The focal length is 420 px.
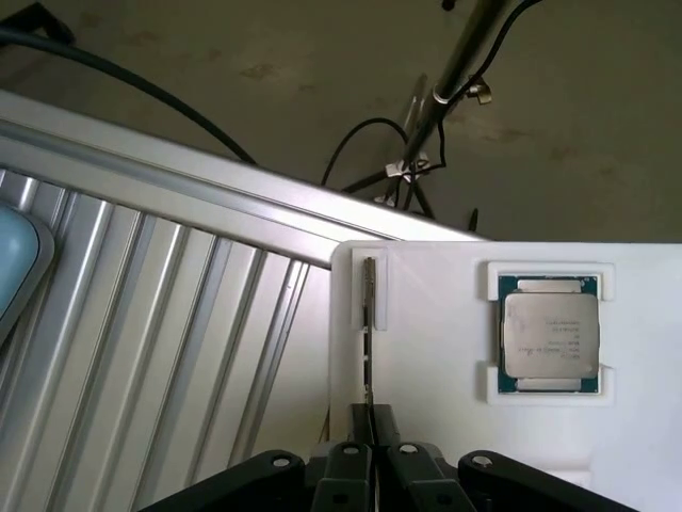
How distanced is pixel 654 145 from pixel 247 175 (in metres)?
1.274

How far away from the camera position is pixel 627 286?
197 millimetres

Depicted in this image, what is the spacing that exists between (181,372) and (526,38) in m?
1.256

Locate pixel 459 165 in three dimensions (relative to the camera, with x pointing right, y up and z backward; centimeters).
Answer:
(31.0, 24.6, -108.3)

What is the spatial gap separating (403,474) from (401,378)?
4.00 inches

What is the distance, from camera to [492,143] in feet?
3.576

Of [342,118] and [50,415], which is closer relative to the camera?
[50,415]

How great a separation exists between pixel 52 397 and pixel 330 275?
151 millimetres

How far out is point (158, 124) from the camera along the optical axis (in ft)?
3.558

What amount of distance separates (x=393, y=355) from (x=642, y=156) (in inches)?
48.15

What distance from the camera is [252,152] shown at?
107.9 cm

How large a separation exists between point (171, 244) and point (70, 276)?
2.07 inches

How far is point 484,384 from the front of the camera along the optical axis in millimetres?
198

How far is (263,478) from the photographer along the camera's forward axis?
0.312 ft

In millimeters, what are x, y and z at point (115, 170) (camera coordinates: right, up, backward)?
(-114, 46, -212)

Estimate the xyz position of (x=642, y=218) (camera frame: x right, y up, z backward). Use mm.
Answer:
(786, 111, -1081)

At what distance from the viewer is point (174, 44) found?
110.2 centimetres

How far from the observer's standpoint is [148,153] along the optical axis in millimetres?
211

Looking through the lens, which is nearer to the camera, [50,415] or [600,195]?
[50,415]

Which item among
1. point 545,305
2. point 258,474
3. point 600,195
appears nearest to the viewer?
point 258,474

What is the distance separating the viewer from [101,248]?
8.22 inches

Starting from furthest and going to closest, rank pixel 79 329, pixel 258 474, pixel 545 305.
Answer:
1. pixel 79 329
2. pixel 545 305
3. pixel 258 474

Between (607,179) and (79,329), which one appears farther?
(607,179)
